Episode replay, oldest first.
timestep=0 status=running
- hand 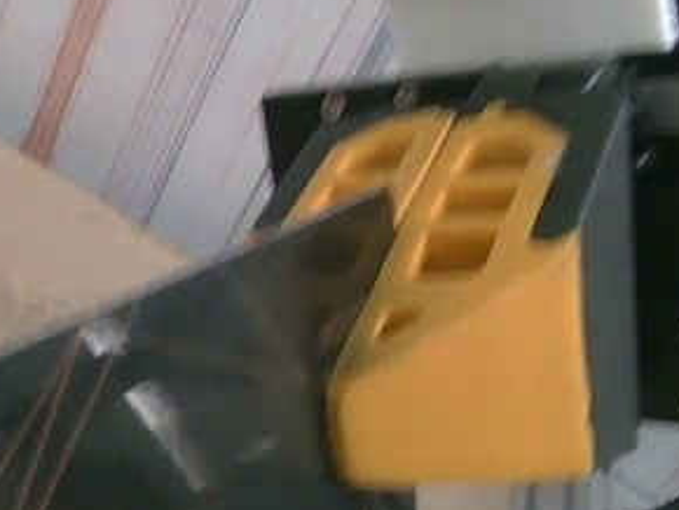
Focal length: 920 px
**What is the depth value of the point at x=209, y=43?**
74 cm

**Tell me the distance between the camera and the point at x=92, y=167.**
79 cm

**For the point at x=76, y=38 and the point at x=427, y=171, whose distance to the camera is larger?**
the point at x=76, y=38

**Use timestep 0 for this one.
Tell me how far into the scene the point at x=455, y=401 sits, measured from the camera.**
12 cm

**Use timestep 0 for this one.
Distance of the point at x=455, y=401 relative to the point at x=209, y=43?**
66 cm

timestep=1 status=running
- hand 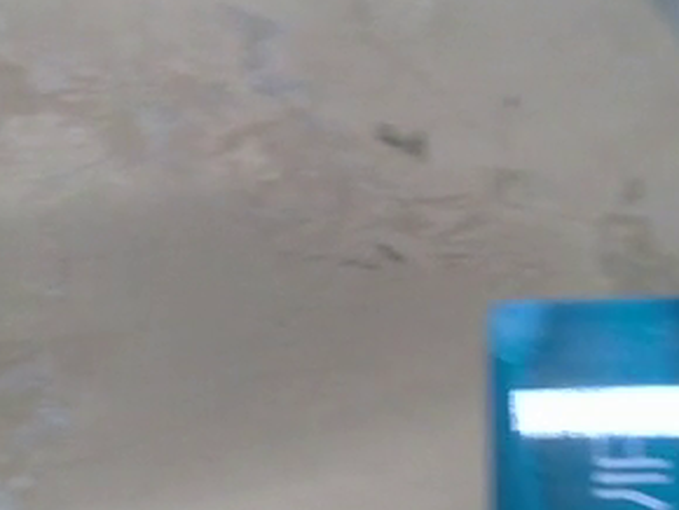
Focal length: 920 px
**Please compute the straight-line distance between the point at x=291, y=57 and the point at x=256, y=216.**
11 cm

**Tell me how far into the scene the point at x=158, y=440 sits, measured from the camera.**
31 cm

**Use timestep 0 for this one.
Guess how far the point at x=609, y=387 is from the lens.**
14 cm

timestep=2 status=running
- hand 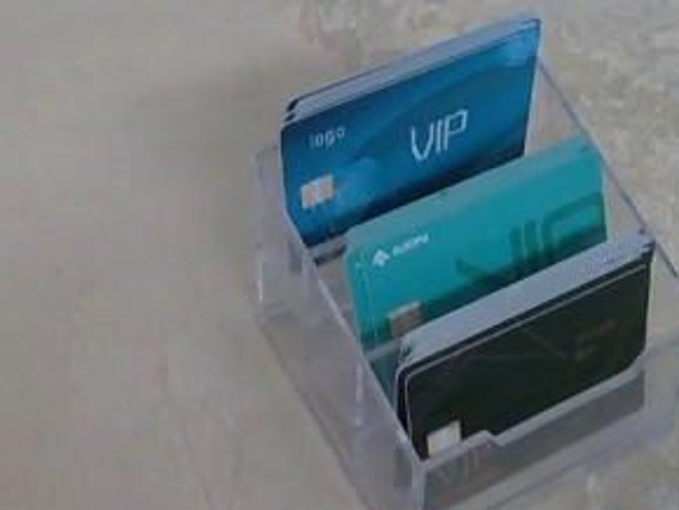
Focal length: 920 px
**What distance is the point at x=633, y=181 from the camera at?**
37 cm

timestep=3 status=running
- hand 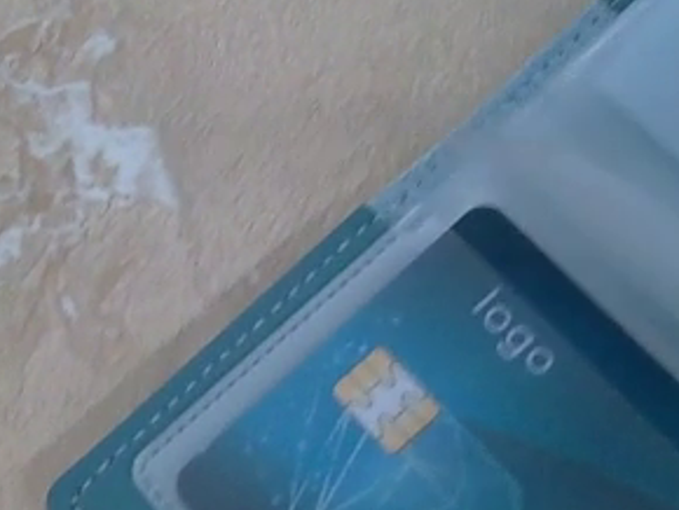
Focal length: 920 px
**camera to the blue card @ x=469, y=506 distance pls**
11 cm

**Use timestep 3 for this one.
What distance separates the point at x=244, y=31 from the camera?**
14 cm

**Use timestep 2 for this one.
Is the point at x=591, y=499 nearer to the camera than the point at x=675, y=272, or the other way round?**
the point at x=591, y=499

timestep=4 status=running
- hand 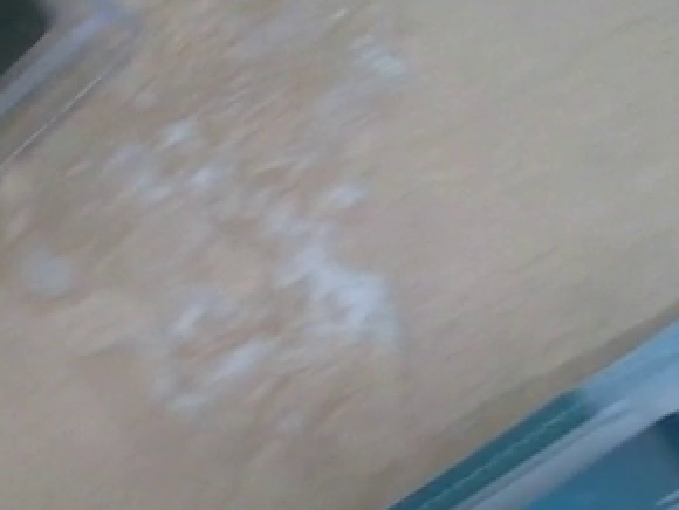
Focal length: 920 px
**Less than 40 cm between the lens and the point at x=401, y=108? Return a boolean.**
true

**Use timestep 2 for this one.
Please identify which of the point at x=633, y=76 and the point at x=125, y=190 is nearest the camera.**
the point at x=125, y=190

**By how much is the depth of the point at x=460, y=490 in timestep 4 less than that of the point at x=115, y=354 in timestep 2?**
16 cm

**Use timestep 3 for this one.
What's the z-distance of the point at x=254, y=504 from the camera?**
11 cm

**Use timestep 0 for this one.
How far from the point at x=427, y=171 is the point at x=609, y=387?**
4 cm

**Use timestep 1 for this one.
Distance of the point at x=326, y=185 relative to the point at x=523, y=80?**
19 cm

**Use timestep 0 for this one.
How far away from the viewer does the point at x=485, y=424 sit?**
12 cm

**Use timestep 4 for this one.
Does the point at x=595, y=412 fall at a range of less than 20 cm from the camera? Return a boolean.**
true

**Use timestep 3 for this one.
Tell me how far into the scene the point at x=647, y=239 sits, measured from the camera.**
12 cm

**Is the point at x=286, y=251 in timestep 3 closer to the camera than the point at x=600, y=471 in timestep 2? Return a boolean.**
true

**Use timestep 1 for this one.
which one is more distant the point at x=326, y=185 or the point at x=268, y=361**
the point at x=326, y=185

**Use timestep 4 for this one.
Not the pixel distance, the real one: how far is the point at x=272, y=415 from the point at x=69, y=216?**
5 cm

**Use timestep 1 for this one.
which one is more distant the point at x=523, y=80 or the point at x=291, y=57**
the point at x=523, y=80

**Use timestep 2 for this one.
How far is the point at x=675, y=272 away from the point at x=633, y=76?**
9 cm

